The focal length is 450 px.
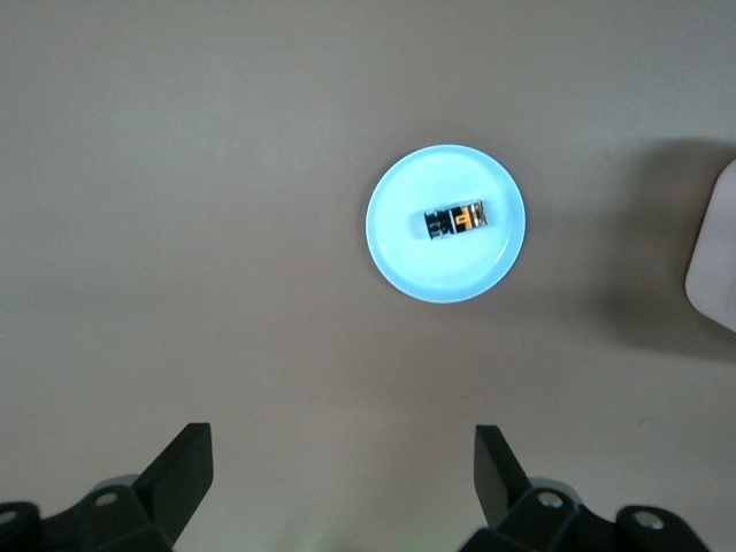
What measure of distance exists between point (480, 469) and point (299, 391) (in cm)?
49.1

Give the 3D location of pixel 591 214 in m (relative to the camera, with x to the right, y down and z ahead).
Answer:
(0.261, -0.079, 0.527)

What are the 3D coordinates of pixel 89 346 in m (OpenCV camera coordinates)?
(-0.390, 0.091, 0.609)

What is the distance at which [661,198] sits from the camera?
1.698ft

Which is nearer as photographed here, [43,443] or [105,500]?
[105,500]

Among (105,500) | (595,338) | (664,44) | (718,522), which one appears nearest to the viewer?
(105,500)

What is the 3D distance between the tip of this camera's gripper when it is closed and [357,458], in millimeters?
497

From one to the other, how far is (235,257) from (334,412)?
0.247 m

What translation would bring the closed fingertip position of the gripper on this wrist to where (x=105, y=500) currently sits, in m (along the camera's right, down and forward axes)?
(-0.052, -0.011, -0.062)

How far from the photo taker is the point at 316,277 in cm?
56.7

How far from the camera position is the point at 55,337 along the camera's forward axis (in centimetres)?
60.9

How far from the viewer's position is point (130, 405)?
24.68 inches

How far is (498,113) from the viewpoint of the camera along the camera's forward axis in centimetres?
50.8

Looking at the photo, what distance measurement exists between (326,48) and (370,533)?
0.655 m

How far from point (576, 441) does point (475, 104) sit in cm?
45.6

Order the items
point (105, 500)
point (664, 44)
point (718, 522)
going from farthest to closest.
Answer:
point (718, 522), point (664, 44), point (105, 500)

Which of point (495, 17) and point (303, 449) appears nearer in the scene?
point (495, 17)

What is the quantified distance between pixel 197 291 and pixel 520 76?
0.471m

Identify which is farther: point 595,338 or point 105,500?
point 595,338

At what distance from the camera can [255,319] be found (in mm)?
585

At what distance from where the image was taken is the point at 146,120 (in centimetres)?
53.4

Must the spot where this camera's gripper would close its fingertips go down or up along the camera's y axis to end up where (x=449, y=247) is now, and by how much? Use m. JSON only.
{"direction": "up", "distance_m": 0.103}

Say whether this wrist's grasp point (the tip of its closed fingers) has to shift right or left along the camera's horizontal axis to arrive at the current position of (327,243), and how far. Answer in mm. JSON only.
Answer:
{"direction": "left", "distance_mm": 45}

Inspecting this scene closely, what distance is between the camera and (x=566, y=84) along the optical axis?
1.627 ft

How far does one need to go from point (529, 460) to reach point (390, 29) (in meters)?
0.575

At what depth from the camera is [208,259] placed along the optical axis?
1.869 ft

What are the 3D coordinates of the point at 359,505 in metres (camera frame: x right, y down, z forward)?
(-0.018, 0.325, 0.643)
